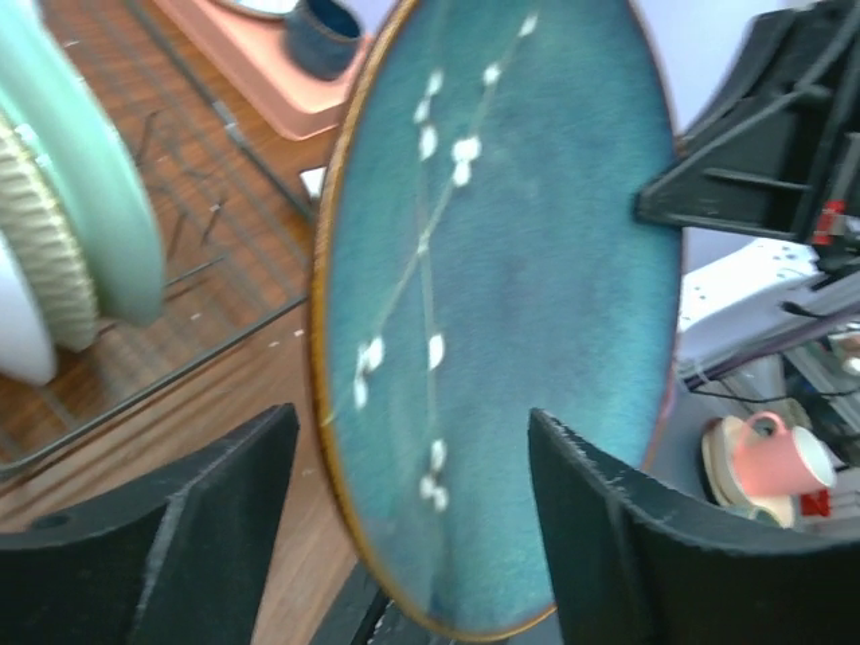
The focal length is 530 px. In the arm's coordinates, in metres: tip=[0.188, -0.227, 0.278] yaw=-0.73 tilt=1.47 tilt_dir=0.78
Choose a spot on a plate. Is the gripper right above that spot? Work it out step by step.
Plate: at (85, 160)
Spot straight below the gripper: (409, 413)
Gap right in the image ≈ -0.116 m
Gap up in the image ≈ 0.127 m
Image right, in the arm's axes = (cos(yaw), sin(yaw)) = (cos(-0.73), sin(-0.73)) = (0.745, -0.667)
Image up, in the arm's axes = (-sin(yaw), cos(yaw)) = (0.667, 0.745)
Move = gap right × image right + gap up × image up = -0.116 × (0.745, -0.667) + 0.127 × (0.667, 0.745) = (-0.002, 0.172) m
Target = tip + move = (0.188, -0.227) + (-0.002, 0.172) = (0.186, -0.055) m
Distance to move = √((-0.002)² + 0.172²) = 0.172 m
Lined up (within 0.02 m)? 0.172 ≥ 0.02, so no
